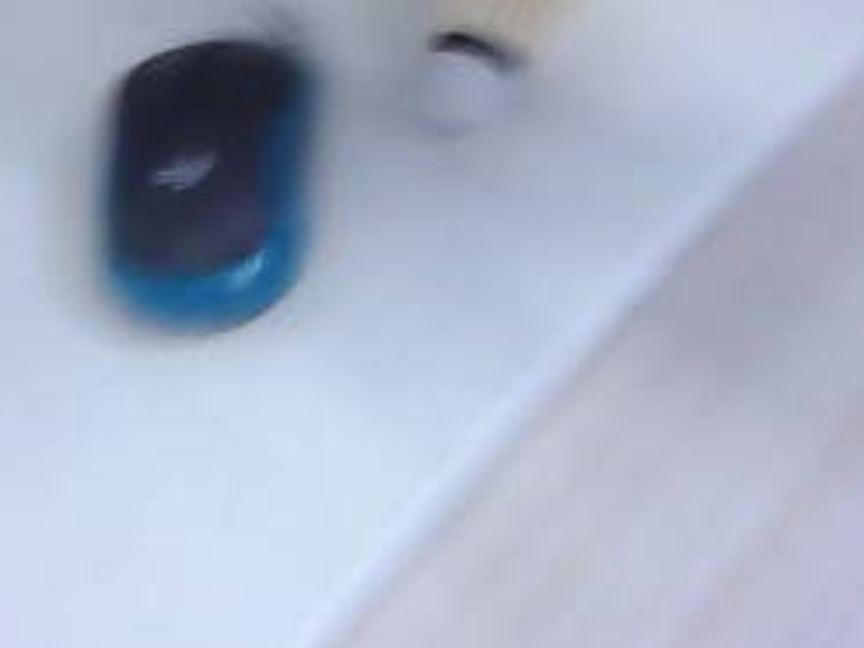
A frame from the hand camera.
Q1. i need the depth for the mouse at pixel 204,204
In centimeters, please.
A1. ~41.9 centimeters

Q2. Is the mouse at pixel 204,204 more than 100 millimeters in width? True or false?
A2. false

